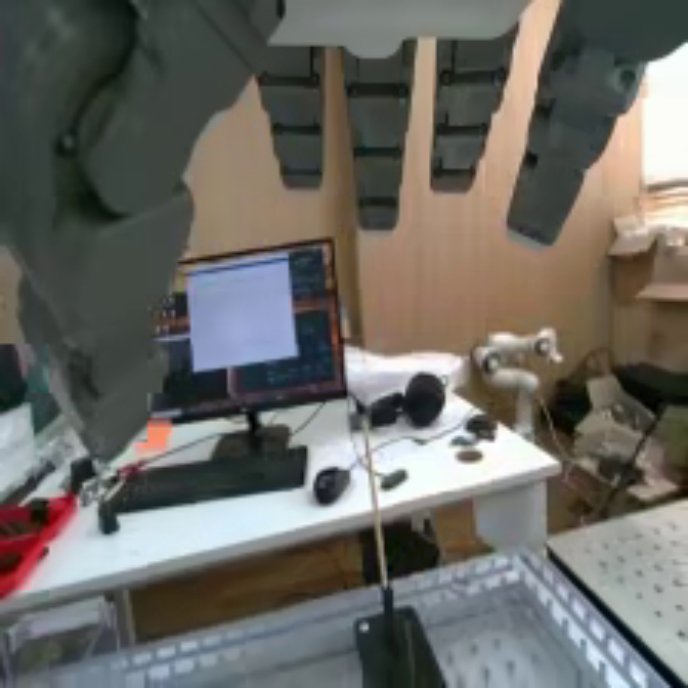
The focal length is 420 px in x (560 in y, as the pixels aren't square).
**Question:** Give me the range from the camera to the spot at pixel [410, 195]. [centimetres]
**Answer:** 264.7 cm

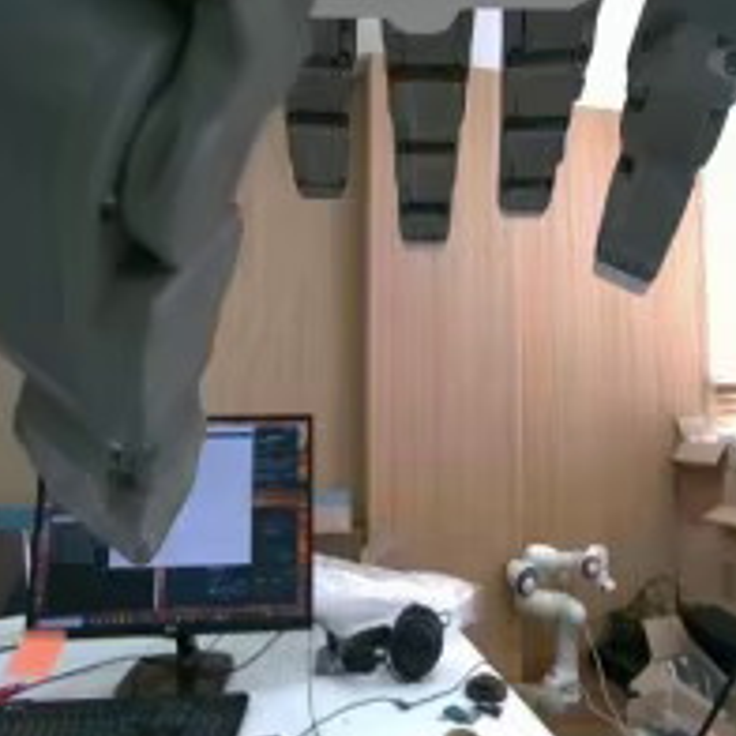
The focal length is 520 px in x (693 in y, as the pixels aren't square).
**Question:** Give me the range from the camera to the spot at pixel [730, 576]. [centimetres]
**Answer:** 261.3 cm

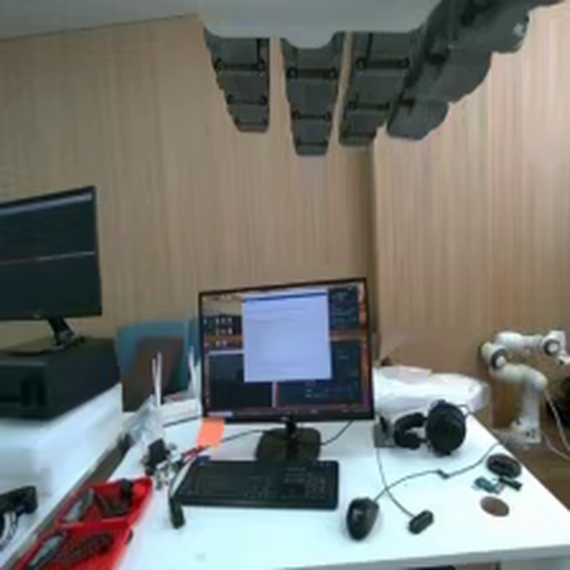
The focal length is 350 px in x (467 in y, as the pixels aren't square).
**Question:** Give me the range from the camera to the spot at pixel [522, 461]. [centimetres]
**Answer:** 227.1 cm

